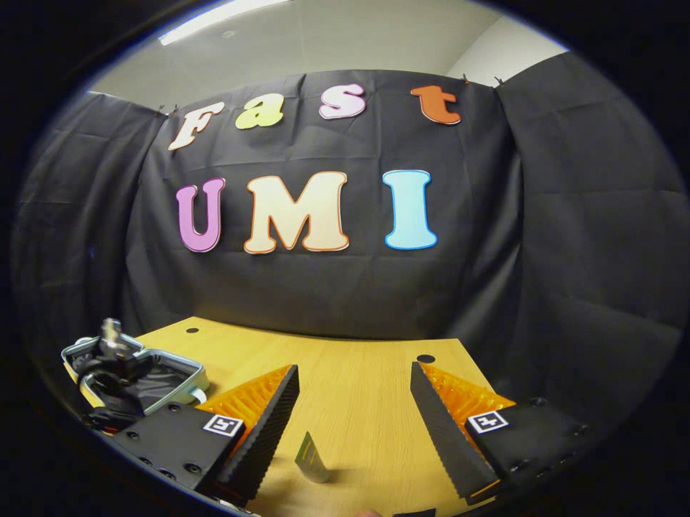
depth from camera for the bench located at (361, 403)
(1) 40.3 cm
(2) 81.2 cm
1
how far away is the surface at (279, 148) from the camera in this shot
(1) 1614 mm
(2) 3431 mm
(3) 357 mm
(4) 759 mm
4
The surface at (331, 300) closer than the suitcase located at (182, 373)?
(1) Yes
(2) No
2
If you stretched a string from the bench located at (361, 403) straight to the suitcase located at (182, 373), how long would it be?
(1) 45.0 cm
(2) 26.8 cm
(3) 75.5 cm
1
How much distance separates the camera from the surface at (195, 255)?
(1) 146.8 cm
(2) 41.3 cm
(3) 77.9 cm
3
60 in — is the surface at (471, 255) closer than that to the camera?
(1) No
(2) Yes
2
